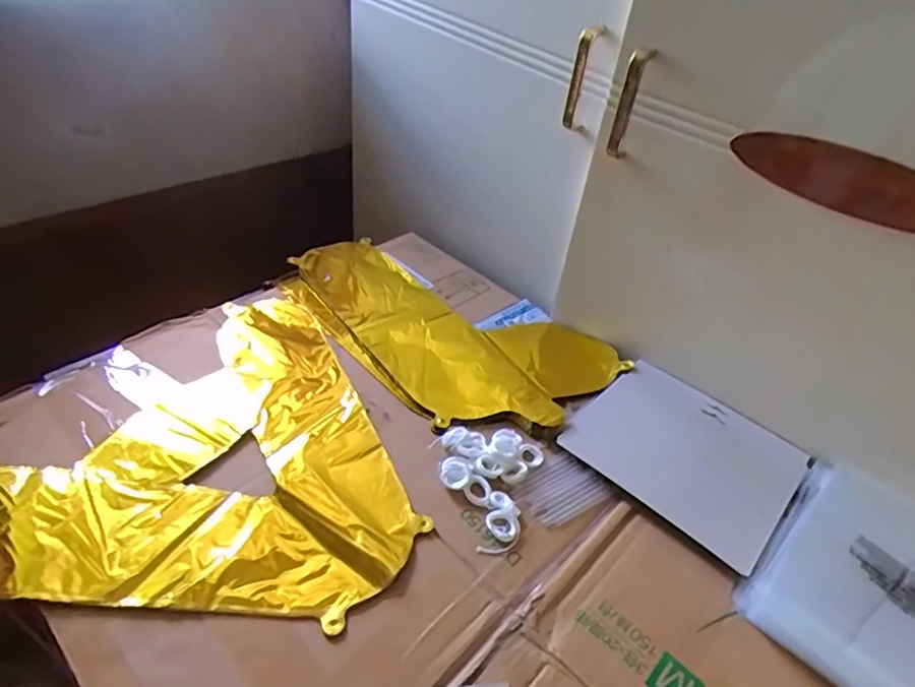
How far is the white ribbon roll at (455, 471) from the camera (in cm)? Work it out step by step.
Edges: (455, 456), (455, 490)
True size ≈ 3.0 cm
Size in the image = 490 - 456 = 34 px
Focal length ≈ 590 px
Depth = focal length * true size / size in the image = 590 * 3.0 / 34 = 52.1 cm
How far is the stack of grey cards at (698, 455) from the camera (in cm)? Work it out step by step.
Edges: (586, 403), (775, 528)
True size ≈ 22.5 cm
Size in the image = sqrt((775 - 586)^2 + (528 - 403)^2) = 227 px
Depth = focal length * true size / size in the image = 590 * 22.5 / 227 = 58.5 cm
